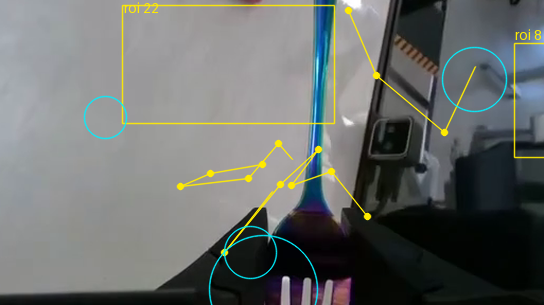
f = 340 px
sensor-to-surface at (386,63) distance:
42.7 cm
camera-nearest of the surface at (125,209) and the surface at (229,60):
the surface at (125,209)
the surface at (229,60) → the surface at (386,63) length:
22.6 cm
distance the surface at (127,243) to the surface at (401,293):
21.2 cm
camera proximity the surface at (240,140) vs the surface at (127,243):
the surface at (127,243)
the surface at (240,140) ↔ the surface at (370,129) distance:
17.5 cm
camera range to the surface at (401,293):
6.2 cm
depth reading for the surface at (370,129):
39.8 cm
